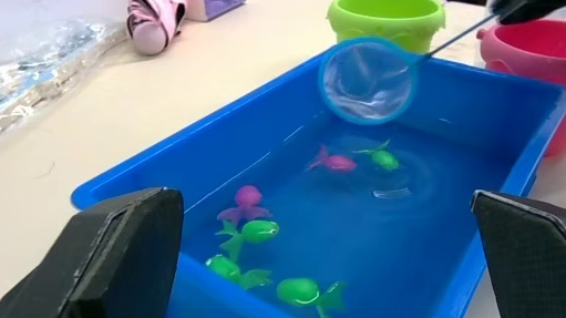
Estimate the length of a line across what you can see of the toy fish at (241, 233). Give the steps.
Real size ≈ 3.1 cm
Opposite edges: (220, 247), (261, 220)
Apparent size = √((261 - 220)² + (247 - 220)²) = 49 px
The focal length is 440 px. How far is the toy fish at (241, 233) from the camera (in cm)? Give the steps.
Distance = focal length × real size / apparent size = 440 × 3.1 / 49 = 27.8 cm
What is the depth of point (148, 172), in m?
0.244
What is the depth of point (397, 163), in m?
0.340
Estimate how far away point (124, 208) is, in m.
0.074
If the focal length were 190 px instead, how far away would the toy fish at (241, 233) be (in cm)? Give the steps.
Distance = focal length × real size / apparent size = 190 × 3.1 / 49 = 12.0 cm
